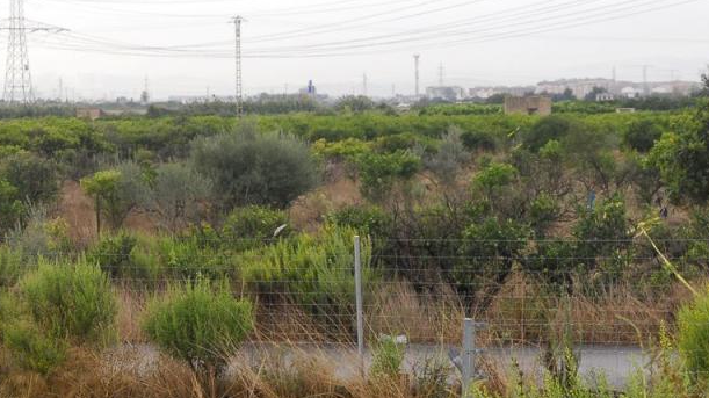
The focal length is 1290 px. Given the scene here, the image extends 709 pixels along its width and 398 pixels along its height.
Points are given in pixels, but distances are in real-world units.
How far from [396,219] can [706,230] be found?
3.34 m

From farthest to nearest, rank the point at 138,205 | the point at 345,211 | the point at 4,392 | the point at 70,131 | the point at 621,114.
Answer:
the point at 621,114
the point at 70,131
the point at 138,205
the point at 345,211
the point at 4,392

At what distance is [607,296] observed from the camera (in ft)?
38.3

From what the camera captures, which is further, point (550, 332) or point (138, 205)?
point (138, 205)

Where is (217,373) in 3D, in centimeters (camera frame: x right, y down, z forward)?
(-103, 131, 962)

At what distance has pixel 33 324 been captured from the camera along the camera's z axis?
31.0 ft

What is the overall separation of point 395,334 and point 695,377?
280 centimetres

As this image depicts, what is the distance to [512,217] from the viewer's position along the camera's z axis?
14.8m

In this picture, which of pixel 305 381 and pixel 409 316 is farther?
pixel 409 316

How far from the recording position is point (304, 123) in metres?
50.7

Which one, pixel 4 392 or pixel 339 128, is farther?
pixel 339 128

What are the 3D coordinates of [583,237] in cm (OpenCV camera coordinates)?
(233, 39, 1319)

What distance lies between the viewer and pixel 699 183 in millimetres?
21246

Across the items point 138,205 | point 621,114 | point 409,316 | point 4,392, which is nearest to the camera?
point 4,392

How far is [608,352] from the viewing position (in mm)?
10443

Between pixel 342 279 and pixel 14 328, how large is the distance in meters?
3.11

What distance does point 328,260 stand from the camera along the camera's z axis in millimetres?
11740

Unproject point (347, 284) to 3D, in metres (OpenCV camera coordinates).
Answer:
(-0.06, 0.75, 11.23)

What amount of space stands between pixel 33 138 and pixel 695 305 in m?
33.1

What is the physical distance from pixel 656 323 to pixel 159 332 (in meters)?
4.09

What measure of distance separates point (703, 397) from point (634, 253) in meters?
8.43

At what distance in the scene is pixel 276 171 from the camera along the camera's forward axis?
84.1 ft

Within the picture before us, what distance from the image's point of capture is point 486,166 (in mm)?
30515
